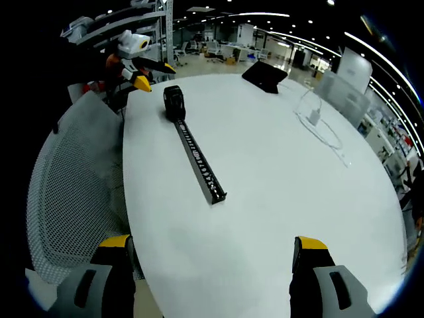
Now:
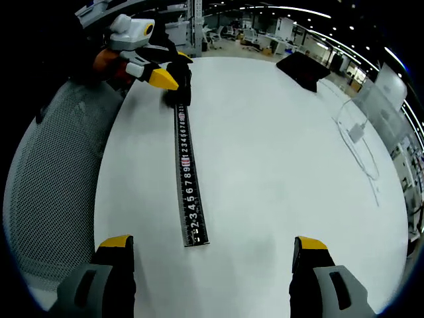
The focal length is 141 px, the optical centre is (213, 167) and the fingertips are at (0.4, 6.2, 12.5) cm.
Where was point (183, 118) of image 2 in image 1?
[184, 128]
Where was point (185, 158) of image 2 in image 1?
[200, 161]
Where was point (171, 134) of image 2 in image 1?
[177, 142]
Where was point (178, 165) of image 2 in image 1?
[196, 167]
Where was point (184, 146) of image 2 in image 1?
[195, 152]
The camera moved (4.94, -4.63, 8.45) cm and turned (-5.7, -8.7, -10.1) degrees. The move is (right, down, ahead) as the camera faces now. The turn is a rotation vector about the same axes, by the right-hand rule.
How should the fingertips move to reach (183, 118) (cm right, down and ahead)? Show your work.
Same point in image 1: (184, 128)
Lens distortion: small
With the camera's turn undone = (184, 128) rotated by (5.7, 8.7, 10.1) degrees = (214, 110)
Parallax in x = 214 - 183 = 31 px
Pixels from centre = 214 - 213 = 1 px
Depth = (focal length · move right - pixels from centre · move ahead) / parallax = (141 · 4.94 - 1 · 8.45) / 31 = (696.54 - 8.45) / 31 = 688.09 / 31 = 22.2 cm
Right of the camera ≈ -5.0 cm
Down from the camera ≈ -8.3 cm
From the fingertips = (right, down, depth) - fingertips = (-5.0, -8.3, 22.2) - (0.4, 6.2, 12.5) = (-5.4, -14.5, 9.7) cm
If I closed now, would that point be between the fingertips? no
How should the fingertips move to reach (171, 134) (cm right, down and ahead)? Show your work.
Same point in image 1: (177, 142)
Lens distortion: small
With the camera's turn undone = (177, 142) rotated by (5.7, 8.7, 10.1) degrees = (205, 124)
Parallax in x = 205 - 171 = 34 px
Pixels from centre = 205 - 213 = -8 px
Depth = (focal length · move right - pixels from centre · move ahead) / parallax = (141 · 4.94 - (-8) · 8.45) / 34 = (696.54 - (-67.6)) / 34 = 764.14 / 34 = 22.5 cm
Right of the camera ≈ -7.2 cm
Down from the camera ≈ -5.7 cm
From the fingertips = (right, down, depth) - fingertips = (-7.2, -5.7, 22.5) - (0.4, 6.2, 12.5) = (-7.6, -11.9, 10.0) cm
If I closed now, would that point be between the fingertips? no
